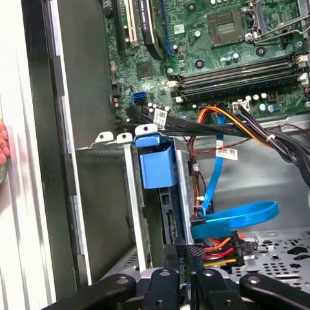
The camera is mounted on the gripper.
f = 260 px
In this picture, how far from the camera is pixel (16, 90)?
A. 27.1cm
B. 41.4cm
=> B. 41.4cm
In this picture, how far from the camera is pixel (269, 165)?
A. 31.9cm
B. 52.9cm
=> A. 31.9cm
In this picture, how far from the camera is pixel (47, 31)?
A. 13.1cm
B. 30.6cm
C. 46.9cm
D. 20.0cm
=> D. 20.0cm
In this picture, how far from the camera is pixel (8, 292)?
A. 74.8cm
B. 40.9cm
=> B. 40.9cm
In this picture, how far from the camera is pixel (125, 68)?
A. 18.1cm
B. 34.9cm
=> B. 34.9cm
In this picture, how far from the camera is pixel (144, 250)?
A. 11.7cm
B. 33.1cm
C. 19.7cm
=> C. 19.7cm
